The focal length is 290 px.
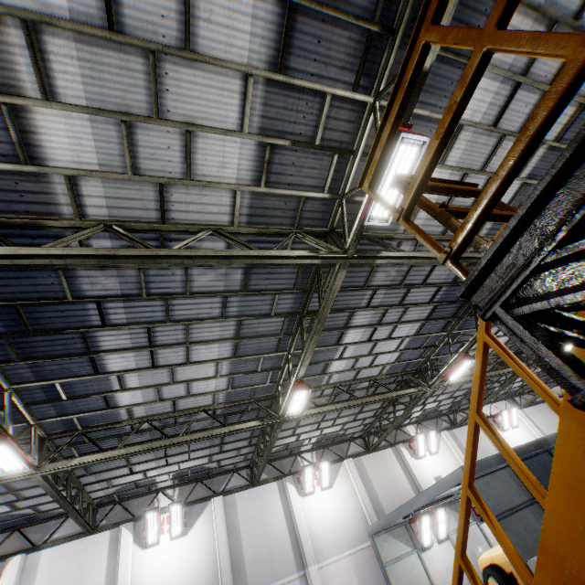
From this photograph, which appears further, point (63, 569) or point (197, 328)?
point (63, 569)

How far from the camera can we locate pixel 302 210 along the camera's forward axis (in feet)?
21.6

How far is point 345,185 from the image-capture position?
251 inches

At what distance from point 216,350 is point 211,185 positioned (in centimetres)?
525

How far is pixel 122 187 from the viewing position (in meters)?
5.24

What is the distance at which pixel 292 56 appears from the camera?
4.71m

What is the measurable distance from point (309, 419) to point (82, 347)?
434 inches

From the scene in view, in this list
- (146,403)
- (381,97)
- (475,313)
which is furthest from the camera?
(475,313)

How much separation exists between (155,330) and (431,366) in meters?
13.4

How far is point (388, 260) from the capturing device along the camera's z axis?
6945mm

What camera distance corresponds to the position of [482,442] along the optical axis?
21.1 m

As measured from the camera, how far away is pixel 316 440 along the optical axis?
1748 cm

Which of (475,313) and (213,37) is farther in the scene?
(475,313)

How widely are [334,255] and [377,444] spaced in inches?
630

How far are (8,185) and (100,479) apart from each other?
12870 millimetres

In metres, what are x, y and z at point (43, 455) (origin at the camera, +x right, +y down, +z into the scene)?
(-7.54, 4.94, 8.85)

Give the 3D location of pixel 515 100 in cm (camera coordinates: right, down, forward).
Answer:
(491, -424, 645)

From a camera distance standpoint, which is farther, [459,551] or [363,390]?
[363,390]

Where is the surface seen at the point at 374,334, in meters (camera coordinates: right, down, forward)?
(3.16, 1.61, 11.30)

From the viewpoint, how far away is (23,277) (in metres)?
5.77

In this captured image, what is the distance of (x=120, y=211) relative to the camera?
5.50m

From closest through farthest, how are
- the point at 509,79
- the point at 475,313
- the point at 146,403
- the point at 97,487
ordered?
the point at 509,79, the point at 146,403, the point at 475,313, the point at 97,487

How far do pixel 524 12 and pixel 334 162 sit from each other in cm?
420
